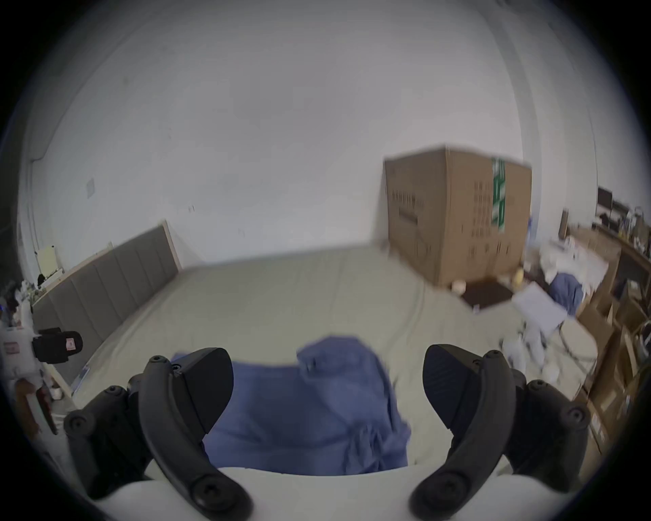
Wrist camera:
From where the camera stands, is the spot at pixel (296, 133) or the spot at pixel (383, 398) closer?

the spot at pixel (383, 398)

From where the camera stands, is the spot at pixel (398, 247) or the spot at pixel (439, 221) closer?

the spot at pixel (439, 221)

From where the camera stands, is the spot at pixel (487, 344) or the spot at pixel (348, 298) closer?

the spot at pixel (487, 344)

